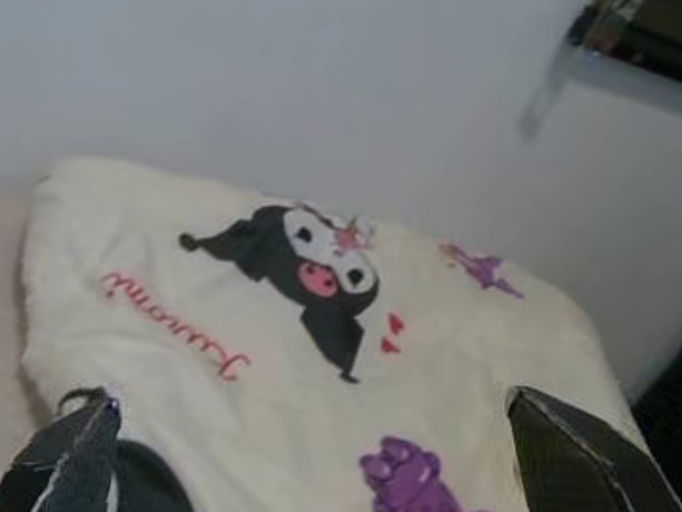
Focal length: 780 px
Looking at this photo, what's the depth of the spot at pixel column 83, row 505?
about 9.4cm

Which one is more in the foreground, the spot at pixel column 182, row 109 or the pillow at pixel column 291, row 405?
the pillow at pixel column 291, row 405

What is the distance between the camera and the spot at pixel column 245, row 81?
about 82.3cm

Please compute the straight-line distance between the pillow at pixel column 291, row 405 and the spot at pixel column 650, row 151.
about 65.6cm

